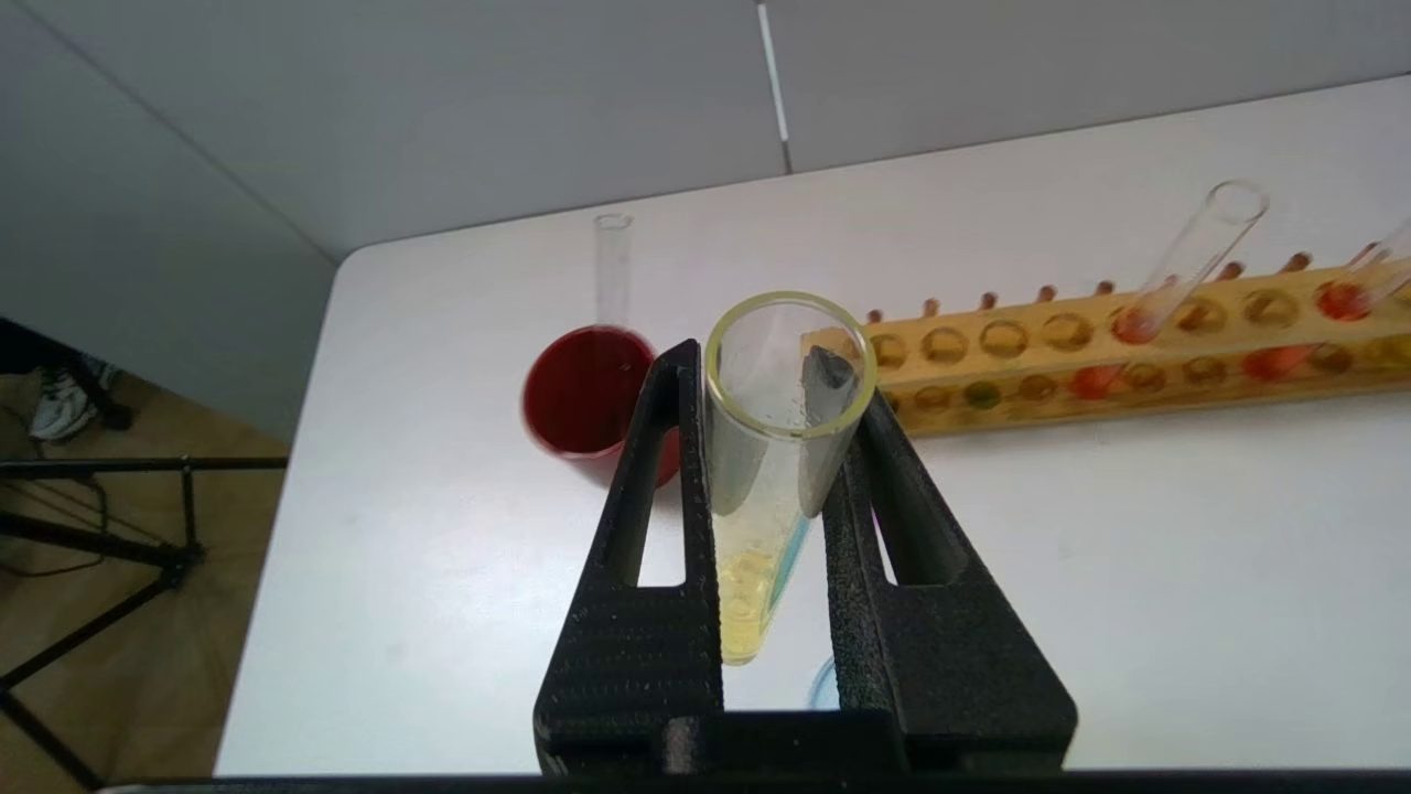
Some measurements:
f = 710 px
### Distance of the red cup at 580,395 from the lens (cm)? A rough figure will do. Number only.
45

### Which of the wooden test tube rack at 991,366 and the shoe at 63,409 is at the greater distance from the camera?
shoe

